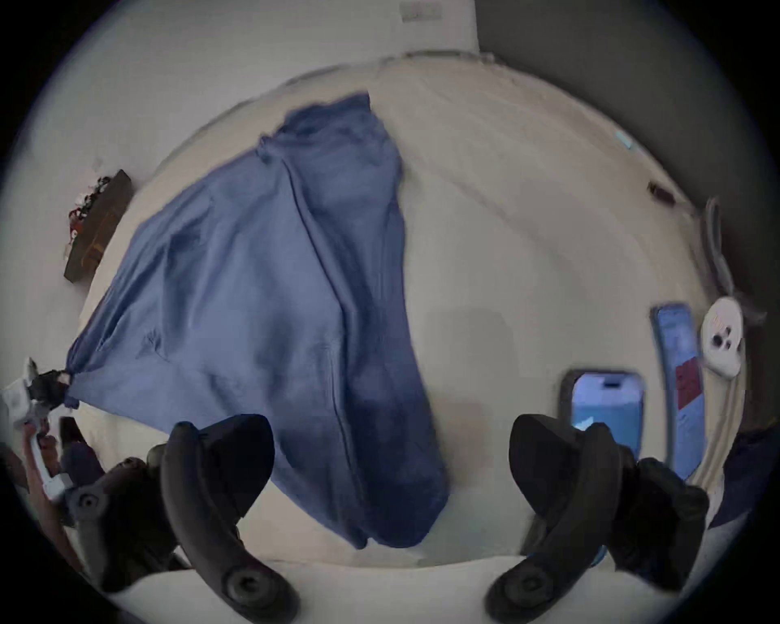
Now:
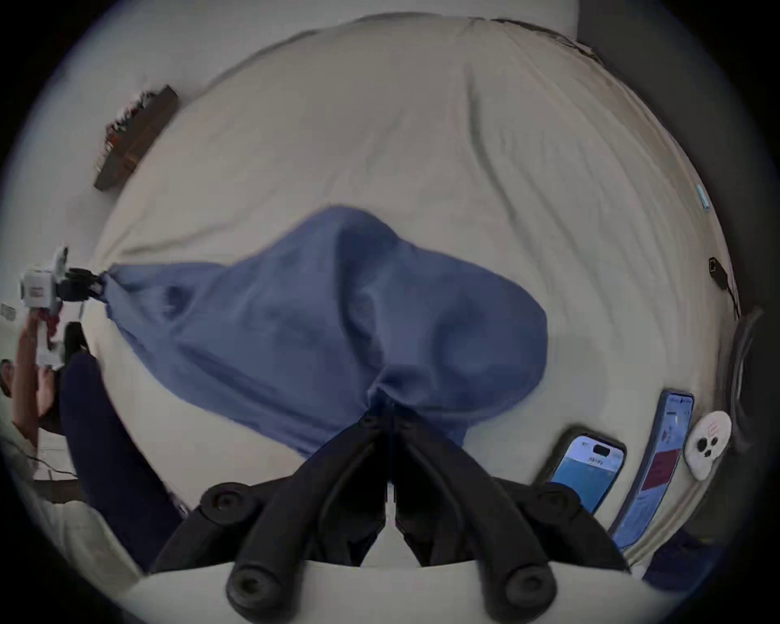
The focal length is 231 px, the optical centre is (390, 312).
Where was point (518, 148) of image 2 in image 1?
[435, 159]
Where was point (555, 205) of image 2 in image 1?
[478, 192]
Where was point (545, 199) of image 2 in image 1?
[468, 190]
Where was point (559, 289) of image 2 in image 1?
[502, 257]
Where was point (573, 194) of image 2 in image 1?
[493, 178]
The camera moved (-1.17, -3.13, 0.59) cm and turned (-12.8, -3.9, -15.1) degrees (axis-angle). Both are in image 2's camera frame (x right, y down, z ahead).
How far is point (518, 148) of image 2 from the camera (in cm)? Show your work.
In image 1: (435, 159)
Lens distortion: too large to triangulate
Depth ≈ 15.3 cm
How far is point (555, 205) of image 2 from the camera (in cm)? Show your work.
In image 1: (478, 192)
Lens distortion: too large to triangulate
Depth ≈ 13.7 cm
